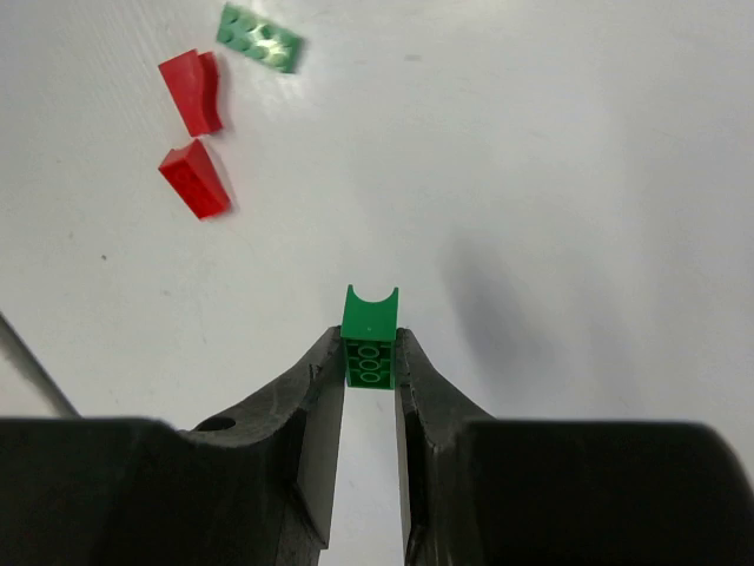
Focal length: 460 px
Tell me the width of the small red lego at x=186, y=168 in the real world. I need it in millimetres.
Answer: 20 millimeters.
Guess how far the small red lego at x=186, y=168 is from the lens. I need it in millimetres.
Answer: 211 millimeters.
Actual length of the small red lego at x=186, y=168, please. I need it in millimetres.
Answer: 33 millimeters.
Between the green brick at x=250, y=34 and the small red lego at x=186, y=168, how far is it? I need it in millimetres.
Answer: 65 millimeters.
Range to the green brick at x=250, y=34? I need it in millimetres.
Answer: 196 millimeters.
